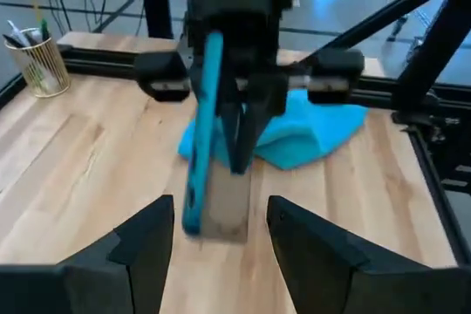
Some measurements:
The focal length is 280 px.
Operator: Need the left-right offset of the microfiber cloth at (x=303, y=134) wrt the fingertips. Give it in inches.
Robot: 5.5 inches right
Operator: Along the approach direction, how far is the microfiber cloth past the fingertips? Give it in inches.
Robot: About 11.8 inches
